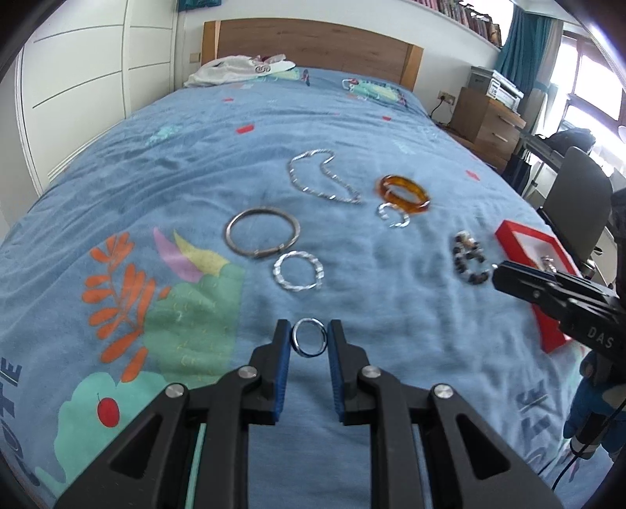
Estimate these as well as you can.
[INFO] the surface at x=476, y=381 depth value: 15.0 cm
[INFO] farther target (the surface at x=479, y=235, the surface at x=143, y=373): the surface at x=479, y=235
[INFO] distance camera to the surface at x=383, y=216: 26.7 cm
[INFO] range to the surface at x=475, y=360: 16.3 cm
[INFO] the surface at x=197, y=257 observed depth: 19.4 cm
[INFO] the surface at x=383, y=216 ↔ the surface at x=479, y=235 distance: 15.6 cm
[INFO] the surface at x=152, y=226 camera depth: 20.7 cm
